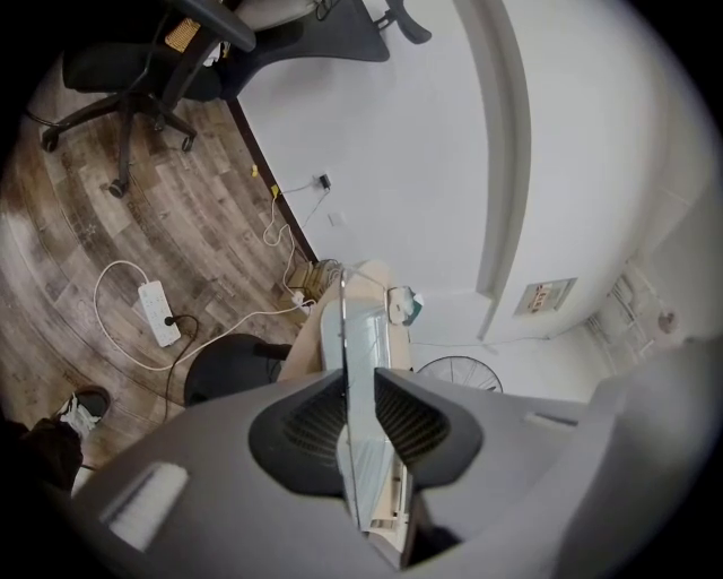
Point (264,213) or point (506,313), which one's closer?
point (264,213)
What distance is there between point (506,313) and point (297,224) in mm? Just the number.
1796
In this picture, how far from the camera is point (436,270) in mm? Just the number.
1201
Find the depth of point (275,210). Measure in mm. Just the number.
1013
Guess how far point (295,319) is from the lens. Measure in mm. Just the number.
1083
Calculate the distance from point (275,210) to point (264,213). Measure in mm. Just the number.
98
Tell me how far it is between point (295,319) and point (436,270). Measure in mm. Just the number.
1055
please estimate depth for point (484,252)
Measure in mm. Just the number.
1018
